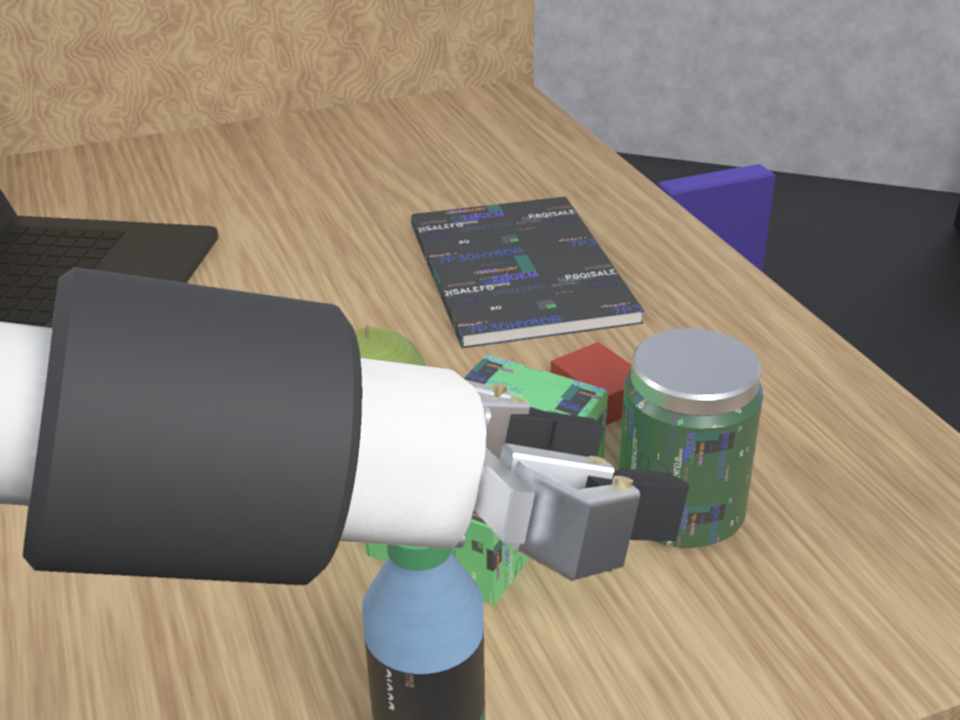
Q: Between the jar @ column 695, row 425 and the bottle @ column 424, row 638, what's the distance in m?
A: 0.236 m
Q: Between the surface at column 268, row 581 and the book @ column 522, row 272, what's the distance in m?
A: 0.766 m
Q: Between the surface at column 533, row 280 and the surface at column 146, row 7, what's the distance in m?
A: 0.570 m
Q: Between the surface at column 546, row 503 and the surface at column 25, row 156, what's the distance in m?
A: 1.175 m
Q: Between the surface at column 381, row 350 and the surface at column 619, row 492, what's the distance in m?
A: 0.553 m
